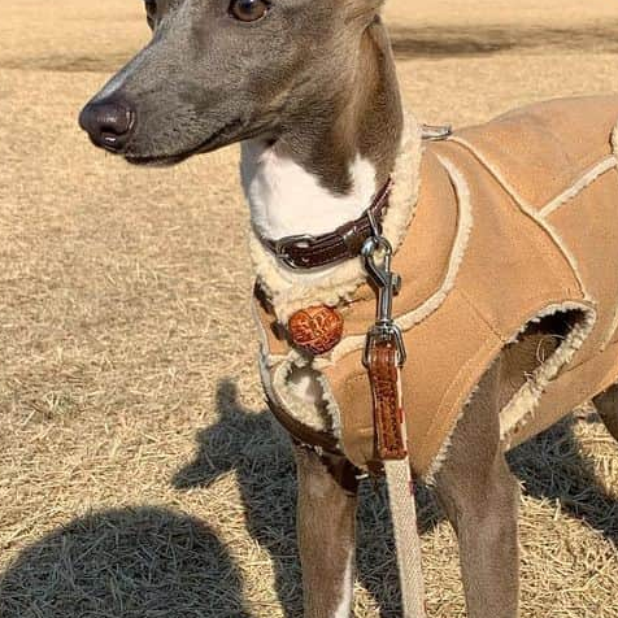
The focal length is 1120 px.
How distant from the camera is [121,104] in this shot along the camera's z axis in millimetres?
1857

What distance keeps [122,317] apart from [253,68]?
3.49 meters

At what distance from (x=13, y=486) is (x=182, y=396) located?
86cm

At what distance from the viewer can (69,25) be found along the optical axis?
18925 mm

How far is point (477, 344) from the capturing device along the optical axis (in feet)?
6.79

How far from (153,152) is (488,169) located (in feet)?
2.60

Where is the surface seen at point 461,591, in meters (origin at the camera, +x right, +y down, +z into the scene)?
(0.43, 0.79, 3.10)

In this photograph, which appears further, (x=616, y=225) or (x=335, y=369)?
(x=616, y=225)

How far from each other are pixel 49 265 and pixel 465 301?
4.37 metres

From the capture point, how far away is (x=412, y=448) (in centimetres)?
209

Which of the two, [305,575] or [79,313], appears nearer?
[305,575]

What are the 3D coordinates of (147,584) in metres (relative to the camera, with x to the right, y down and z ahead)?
(-0.46, 0.79, 3.20)

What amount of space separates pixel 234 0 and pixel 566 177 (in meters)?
0.85

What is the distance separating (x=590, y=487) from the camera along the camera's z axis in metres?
3.66

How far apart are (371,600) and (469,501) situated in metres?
1.06

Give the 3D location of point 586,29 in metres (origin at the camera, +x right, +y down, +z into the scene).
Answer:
(4.57, -4.60, 18.45)

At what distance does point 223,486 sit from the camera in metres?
3.74

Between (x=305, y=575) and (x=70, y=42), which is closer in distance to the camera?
(x=305, y=575)

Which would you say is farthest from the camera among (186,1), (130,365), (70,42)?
(70,42)

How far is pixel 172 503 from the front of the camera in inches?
143

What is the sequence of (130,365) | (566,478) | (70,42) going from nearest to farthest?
(566,478), (130,365), (70,42)

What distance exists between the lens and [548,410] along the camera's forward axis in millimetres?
2471

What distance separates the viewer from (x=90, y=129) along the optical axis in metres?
1.85
